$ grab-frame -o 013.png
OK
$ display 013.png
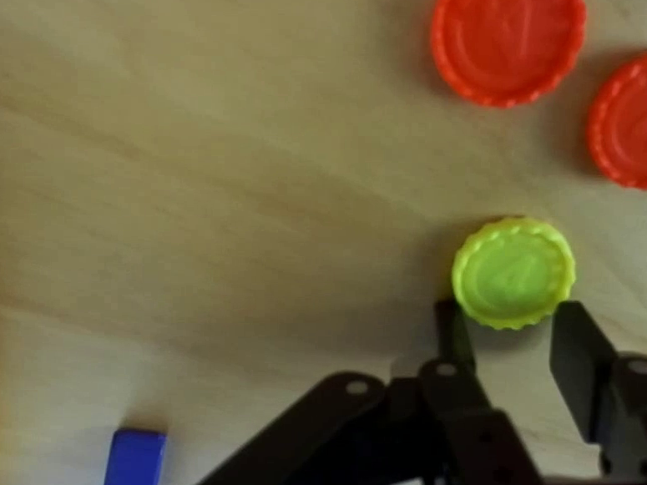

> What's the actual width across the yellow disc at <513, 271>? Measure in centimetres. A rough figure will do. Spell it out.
Three centimetres.
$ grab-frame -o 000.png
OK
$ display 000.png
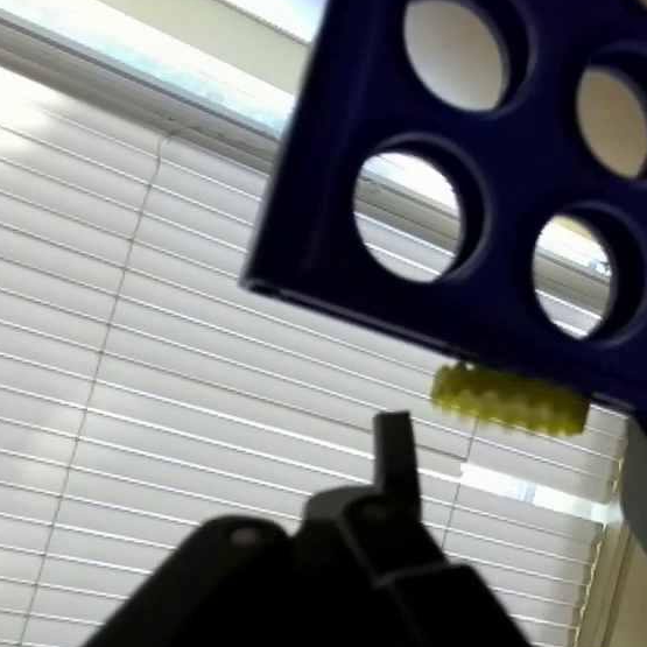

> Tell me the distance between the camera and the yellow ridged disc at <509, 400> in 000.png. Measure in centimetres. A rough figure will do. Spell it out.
Sixteen centimetres.
